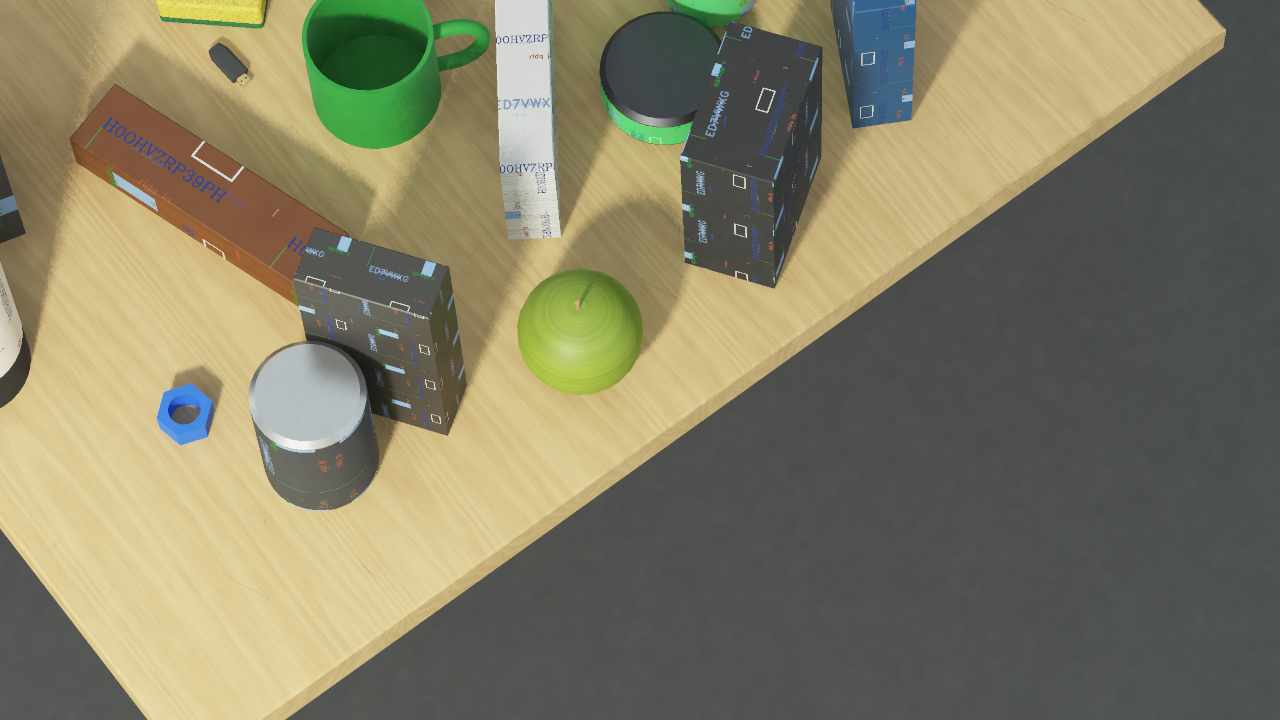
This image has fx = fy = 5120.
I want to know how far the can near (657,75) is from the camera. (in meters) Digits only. 3.3
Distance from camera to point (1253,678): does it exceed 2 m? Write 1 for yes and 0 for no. 1
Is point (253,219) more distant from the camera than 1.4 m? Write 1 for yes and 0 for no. 1
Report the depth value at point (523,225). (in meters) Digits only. 3.3
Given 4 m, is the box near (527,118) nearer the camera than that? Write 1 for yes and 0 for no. 1
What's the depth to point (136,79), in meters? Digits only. 3.4
